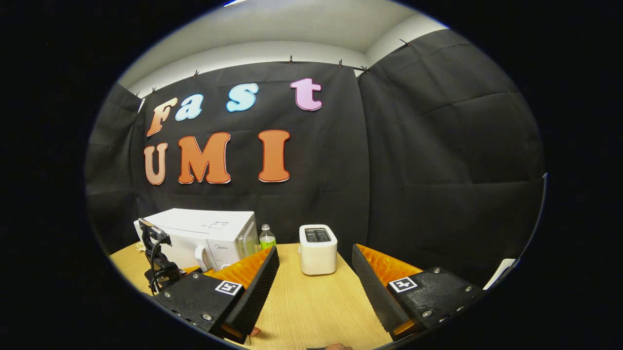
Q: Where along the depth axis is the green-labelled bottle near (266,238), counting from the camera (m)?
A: 0.533
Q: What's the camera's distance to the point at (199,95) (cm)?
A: 71.1
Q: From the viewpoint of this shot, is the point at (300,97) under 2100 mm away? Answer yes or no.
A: yes
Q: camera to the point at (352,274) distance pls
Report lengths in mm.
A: 439
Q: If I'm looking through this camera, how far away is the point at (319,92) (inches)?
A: 35.5
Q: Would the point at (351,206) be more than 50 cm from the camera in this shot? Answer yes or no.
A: yes
